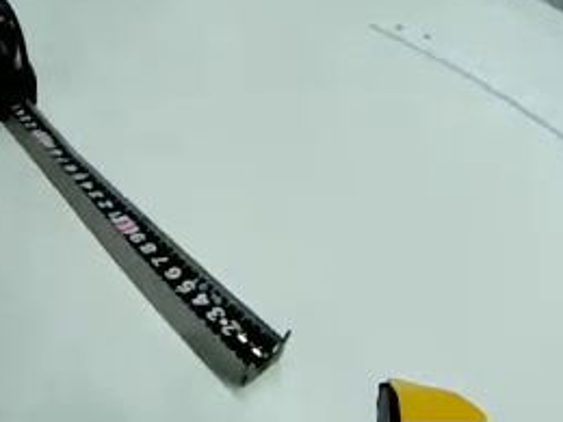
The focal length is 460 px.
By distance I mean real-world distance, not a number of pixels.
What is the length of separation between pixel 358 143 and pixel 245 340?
16.5 centimetres

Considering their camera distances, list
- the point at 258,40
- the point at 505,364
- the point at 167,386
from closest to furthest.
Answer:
1. the point at 167,386
2. the point at 505,364
3. the point at 258,40

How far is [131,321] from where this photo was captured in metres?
0.196

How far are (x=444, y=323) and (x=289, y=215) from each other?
0.103m

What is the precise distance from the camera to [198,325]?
7.66 inches

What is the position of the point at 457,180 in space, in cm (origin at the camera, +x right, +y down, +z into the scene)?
(12.1, -1.7, 29.5)

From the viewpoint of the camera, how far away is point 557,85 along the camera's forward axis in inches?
16.99

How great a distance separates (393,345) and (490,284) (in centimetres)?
7.5

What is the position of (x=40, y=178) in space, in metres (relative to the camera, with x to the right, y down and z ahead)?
(-0.147, -0.018, 0.252)

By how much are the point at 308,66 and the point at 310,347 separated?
25.0 cm

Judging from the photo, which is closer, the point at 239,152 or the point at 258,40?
the point at 239,152

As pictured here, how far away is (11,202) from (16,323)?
8.6 cm

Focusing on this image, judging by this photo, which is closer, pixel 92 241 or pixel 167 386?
pixel 167 386

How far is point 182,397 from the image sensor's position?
0.177m

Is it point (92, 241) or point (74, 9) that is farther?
point (74, 9)

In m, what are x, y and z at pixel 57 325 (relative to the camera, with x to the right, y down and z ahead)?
(-0.097, 0.054, 0.184)

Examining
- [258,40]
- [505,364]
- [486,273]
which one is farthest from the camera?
[258,40]

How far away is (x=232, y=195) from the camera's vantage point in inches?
10.14

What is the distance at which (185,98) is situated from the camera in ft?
1.052

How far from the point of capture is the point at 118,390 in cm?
17.2

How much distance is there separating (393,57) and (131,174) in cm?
27.2

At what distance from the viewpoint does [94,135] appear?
285mm

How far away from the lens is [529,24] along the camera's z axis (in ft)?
1.841
